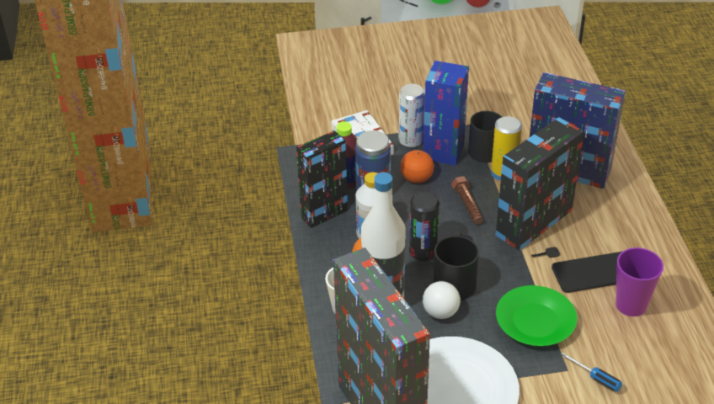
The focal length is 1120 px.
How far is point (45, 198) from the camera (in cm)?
358.2
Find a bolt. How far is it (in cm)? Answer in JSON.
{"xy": [466, 198], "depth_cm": 220.9}
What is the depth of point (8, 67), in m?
4.113
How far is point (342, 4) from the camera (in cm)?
325.6
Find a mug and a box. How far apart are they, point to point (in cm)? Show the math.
Mug: at (482, 135), depth ~ 227.6 cm
Box: at (322, 178), depth ~ 212.3 cm
Offset in the image plane ~ 33.4 cm
Depth offset = 227.6 - 212.3 = 15.3 cm
Distance = sqrt(offset in the image plane**2 + depth offset**2) = sqrt(33.4**2 + 15.3**2) = 36.7 cm
